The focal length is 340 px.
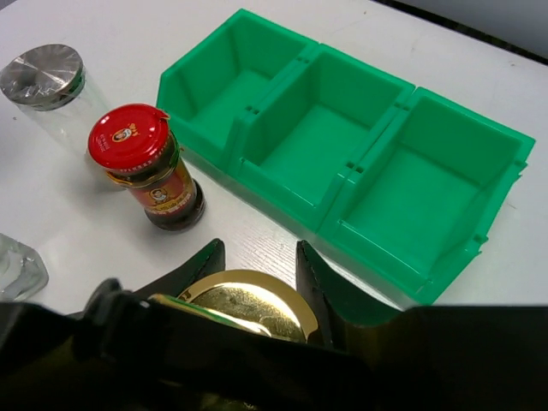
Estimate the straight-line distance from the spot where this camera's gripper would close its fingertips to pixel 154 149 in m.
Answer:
0.159

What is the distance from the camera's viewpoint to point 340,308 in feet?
0.246

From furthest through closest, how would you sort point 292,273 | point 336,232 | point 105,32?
point 105,32
point 292,273
point 336,232

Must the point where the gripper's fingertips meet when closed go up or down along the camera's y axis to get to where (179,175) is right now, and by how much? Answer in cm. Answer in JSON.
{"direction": "up", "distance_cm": 5.0}

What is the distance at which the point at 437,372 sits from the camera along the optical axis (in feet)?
0.098

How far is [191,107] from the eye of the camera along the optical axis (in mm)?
433

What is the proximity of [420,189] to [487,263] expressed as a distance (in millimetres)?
101

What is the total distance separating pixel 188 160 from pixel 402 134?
257mm

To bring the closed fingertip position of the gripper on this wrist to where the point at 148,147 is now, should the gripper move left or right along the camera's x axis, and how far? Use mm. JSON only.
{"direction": "left", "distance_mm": 93}

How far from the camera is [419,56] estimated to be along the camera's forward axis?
1.554 ft

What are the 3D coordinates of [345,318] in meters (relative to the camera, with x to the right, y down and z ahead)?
(0.014, 0.022, 0.067)

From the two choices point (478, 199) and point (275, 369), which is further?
point (478, 199)

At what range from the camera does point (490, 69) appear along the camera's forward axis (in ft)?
1.488

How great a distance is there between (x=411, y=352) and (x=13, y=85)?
0.359 metres

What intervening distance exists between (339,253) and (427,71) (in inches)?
11.72

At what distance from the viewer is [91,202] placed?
401mm

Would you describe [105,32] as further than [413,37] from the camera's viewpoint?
Yes

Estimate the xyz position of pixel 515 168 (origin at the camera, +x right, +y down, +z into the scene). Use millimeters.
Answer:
(217, -38, 298)

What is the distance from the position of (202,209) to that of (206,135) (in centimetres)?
8.3

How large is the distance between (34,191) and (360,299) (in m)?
0.461

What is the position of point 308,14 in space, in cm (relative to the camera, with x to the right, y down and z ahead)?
(5.5, -31.1, 52.9)

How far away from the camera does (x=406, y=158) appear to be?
0.395 meters

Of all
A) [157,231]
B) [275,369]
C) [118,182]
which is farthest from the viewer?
[157,231]

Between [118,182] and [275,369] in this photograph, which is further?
[118,182]

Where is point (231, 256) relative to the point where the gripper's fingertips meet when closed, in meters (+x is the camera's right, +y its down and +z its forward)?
(-0.039, 0.033, 0.211)

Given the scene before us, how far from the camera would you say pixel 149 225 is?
382 mm

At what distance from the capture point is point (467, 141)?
0.341 meters
